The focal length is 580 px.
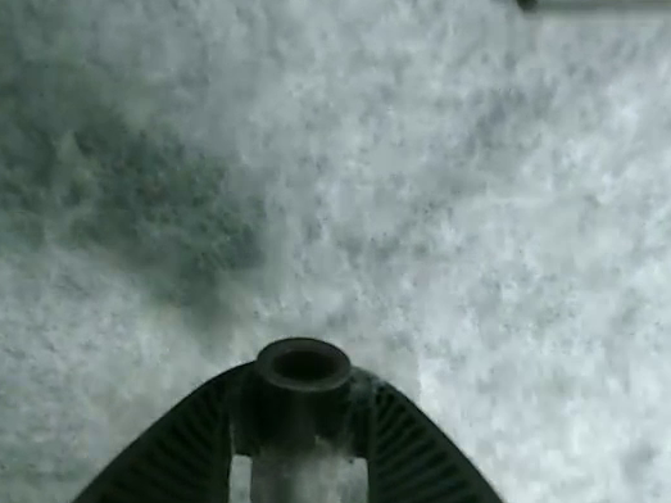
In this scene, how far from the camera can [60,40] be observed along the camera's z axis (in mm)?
124

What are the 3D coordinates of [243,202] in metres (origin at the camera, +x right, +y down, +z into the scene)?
(-0.022, -0.012, 0.139)

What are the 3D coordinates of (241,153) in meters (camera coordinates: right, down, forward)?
(-0.022, -0.023, 0.135)

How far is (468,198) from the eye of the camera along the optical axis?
0.14 m

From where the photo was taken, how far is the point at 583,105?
0.13 meters

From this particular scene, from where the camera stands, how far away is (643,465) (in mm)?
175

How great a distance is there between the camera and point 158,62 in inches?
4.98

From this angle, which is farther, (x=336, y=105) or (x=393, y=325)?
(x=393, y=325)

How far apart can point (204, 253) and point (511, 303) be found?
0.263ft

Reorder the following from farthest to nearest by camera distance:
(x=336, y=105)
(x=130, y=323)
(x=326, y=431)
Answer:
(x=130, y=323) > (x=336, y=105) > (x=326, y=431)

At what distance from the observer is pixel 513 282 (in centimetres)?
14.9

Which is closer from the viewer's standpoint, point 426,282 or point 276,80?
point 276,80

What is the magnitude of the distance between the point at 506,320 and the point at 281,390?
0.244 feet

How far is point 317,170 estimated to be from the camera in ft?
0.45

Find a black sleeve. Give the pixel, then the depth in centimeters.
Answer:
[303,367], 11.5 centimeters

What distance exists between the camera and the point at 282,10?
0.12 meters

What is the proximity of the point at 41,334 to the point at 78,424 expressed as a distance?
3.1cm
